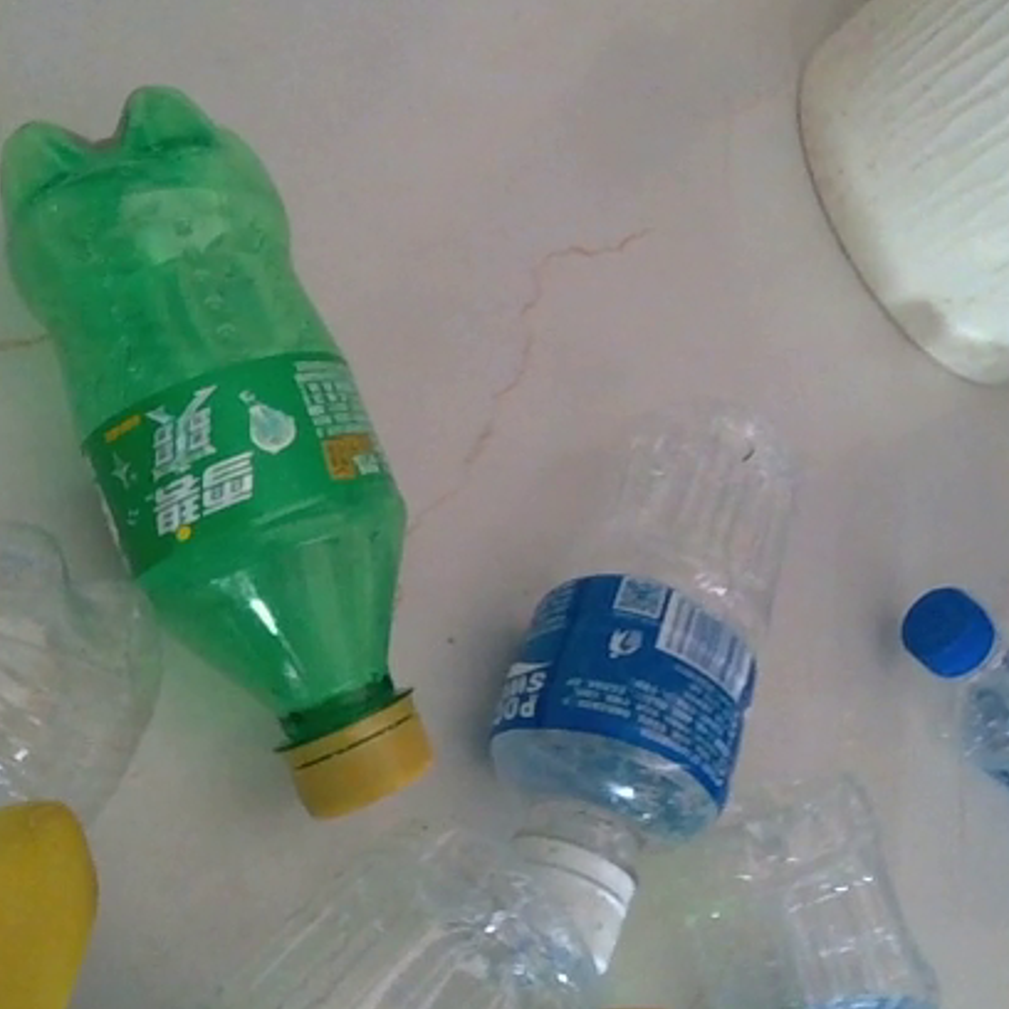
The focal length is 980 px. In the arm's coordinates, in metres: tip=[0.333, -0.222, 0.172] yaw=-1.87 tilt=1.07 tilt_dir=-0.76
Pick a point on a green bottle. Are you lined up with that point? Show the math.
Green bottle: pixel (236, 453)
Going straight down, the gripper lands at: (117, 912)
Offset right in the image ≈ -0.008 m (measured in the arm's xy plane; from this camera angle, the point appears right of the landing spot)
Offset up in the image ≈ 0.080 m
Image right, in the arm's axes = (cos(yaw), sin(yaw)) = (cos(-1.87), sin(-1.87)) = (-0.295, -0.956)
Image up, in the arm's axes = (-sin(yaw), cos(yaw)) = (0.956, -0.295)
Move = offset right × image right + offset up × image up = -0.008 × (-0.295, -0.956) + 0.080 × (0.956, -0.295) = (0.079, -0.016) m
Target = tip + move = (0.333, -0.222) + (0.079, -0.016) = (0.412, -0.238) m
Length of the move = √(0.079² + (-0.016)²) = 0.081 m
Lined up (within 0.02 m)? 0.081 ≥ 0.02, so no
